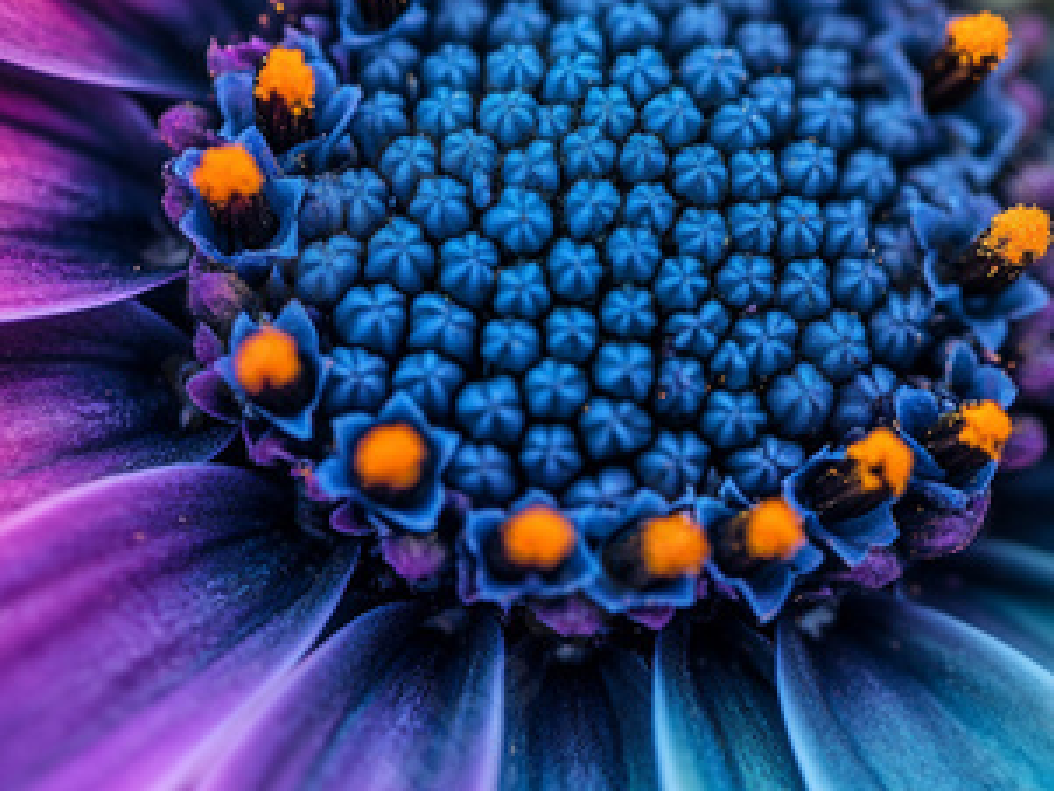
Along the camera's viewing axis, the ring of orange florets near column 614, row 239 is 3.8 cm out.
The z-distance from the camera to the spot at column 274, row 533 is 3.7 cm.
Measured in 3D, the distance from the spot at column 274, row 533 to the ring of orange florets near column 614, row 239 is 0.7 cm.
